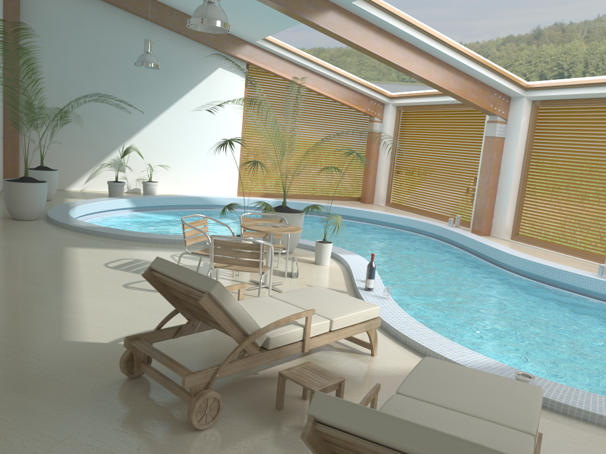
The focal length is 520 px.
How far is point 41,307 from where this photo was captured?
15.8 feet

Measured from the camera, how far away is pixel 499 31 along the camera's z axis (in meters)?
18.6

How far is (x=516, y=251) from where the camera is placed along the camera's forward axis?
964 cm

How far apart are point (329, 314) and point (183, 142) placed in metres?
10.8

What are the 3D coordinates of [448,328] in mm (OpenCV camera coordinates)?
(1669, 1172, 6027)

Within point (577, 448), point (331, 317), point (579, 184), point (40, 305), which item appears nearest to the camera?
point (577, 448)

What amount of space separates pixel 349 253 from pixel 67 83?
28.3 ft

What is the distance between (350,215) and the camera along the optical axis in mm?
14025

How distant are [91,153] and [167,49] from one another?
3227 millimetres

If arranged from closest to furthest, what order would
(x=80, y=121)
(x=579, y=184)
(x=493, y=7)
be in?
(x=579, y=184)
(x=80, y=121)
(x=493, y=7)

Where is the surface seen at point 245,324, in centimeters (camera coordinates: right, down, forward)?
(-36, 61, 325)

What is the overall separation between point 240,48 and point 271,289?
9475 millimetres

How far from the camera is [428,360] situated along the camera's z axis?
3.29 m

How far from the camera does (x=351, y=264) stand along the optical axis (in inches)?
289

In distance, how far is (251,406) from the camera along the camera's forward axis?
3.38 metres

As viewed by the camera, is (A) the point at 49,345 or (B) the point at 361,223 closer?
(A) the point at 49,345

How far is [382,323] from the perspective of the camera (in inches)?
201

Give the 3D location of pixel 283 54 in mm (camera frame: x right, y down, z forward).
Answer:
(-509, -4569, 13900)

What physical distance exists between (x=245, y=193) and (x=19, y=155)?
18.8 ft

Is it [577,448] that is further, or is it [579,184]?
[579,184]

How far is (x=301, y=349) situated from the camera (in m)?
3.68

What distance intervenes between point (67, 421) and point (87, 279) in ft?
9.77

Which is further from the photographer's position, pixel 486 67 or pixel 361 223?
pixel 361 223
